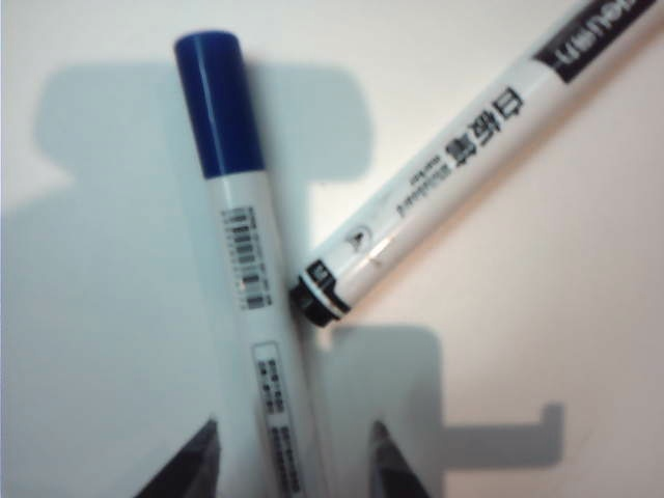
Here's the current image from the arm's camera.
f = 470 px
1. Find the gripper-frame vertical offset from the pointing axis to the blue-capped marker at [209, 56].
6.6 cm up.
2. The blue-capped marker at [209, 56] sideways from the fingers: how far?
2.0 cm left.
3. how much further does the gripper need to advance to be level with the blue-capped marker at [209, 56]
4.7 cm.
